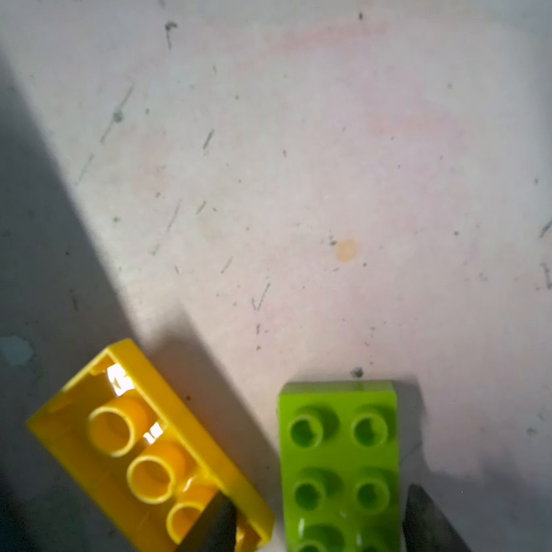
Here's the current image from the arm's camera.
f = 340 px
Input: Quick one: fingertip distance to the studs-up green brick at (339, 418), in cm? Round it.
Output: Around 3 centimeters, I'd say.
